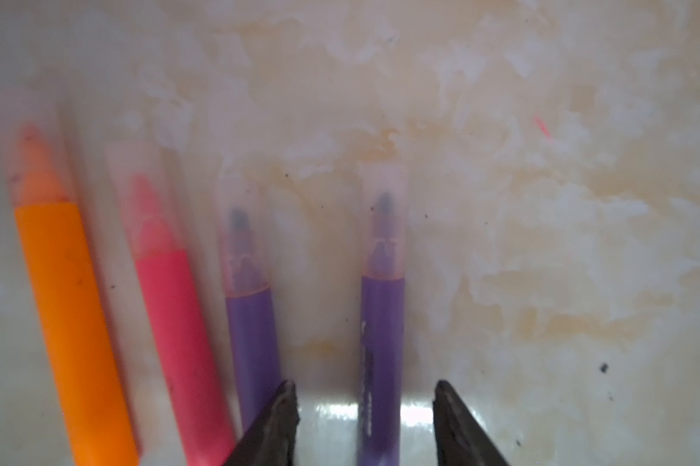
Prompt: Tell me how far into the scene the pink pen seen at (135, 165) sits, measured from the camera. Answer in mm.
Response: 103 mm

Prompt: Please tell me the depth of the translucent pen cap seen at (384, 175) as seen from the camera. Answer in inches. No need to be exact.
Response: 4 in

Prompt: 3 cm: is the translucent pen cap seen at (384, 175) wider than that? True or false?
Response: False

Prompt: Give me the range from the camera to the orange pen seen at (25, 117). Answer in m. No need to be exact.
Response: 0.10 m

